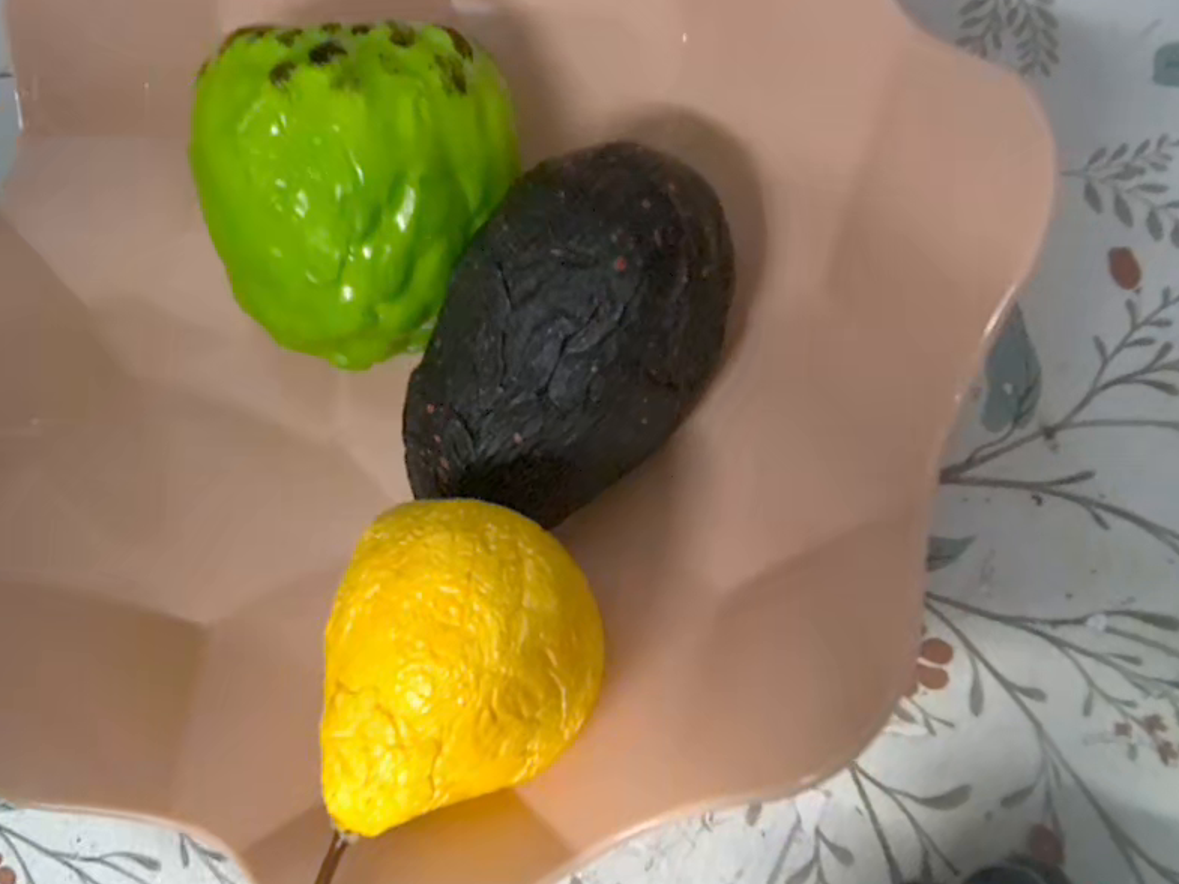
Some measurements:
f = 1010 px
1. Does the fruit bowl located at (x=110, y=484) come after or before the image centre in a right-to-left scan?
after
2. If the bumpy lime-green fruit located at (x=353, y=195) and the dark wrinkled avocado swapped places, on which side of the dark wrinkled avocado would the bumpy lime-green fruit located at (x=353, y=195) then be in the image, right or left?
right
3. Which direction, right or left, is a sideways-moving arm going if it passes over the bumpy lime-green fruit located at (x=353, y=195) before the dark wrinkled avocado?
right
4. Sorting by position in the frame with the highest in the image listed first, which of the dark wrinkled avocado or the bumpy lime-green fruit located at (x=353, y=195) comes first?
the bumpy lime-green fruit
